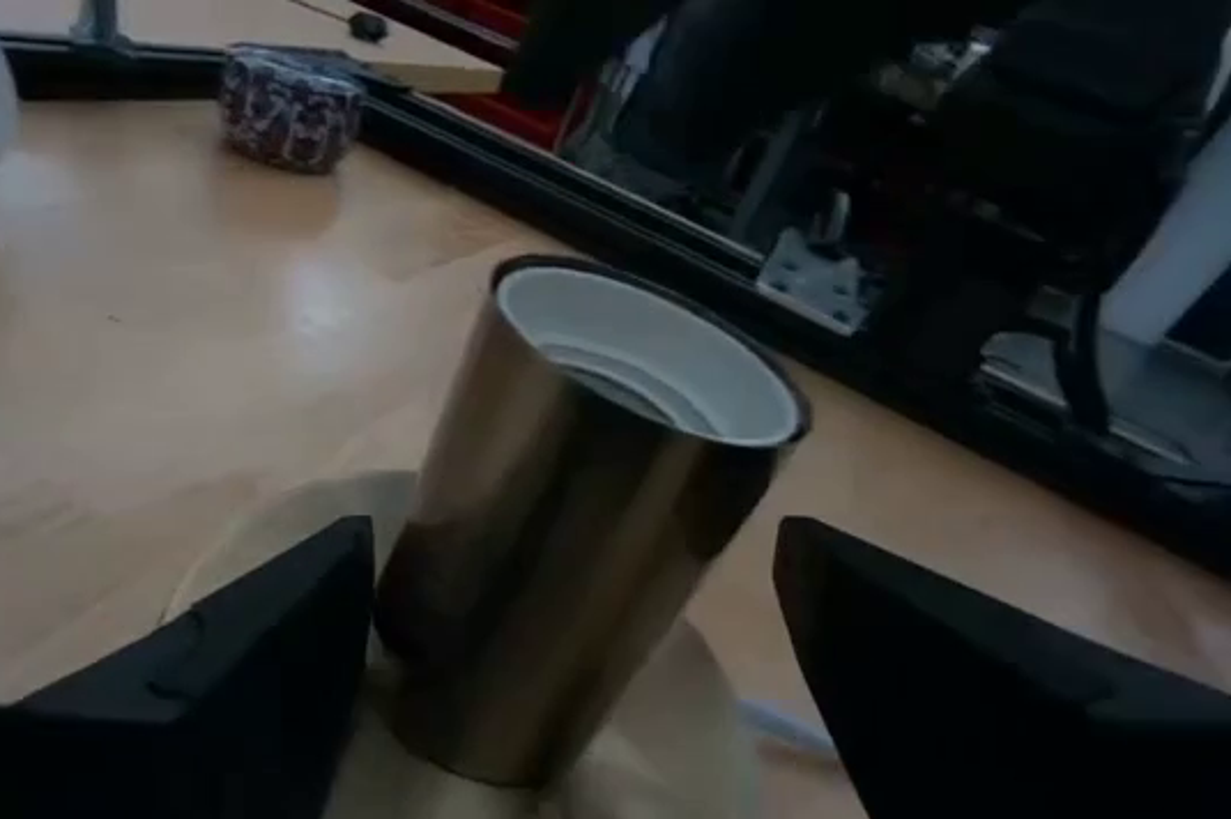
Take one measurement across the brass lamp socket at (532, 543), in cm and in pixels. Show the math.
True size ≈ 7.7 cm
Edge pixels: (409, 745), (679, 304)
Apparent size = √((679 - 409)² + (745 - 304)²) = 517 px
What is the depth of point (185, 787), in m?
0.06
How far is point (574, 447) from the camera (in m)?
0.09
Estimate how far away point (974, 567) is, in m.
0.25
